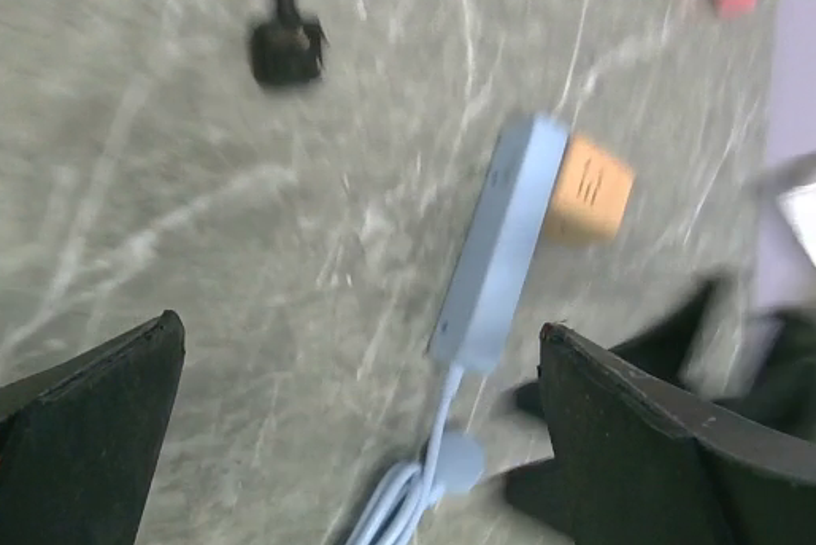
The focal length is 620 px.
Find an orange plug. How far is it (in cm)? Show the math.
Position in the image: (588, 189)
Endpoints: (574, 246), (605, 150)
Span in pixels = sqrt((605 - 574)^2 + (246 - 150)^2) = 101 px
Real span ≈ 7.0 cm
Depth = focal length * real span / span in pixels = 620 * 7.0 / 101 = 43.0 cm
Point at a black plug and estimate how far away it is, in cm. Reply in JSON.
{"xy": [286, 50], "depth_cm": 30.9}
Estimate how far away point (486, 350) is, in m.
0.390
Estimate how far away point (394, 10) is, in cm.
37.5
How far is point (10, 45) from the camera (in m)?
0.253
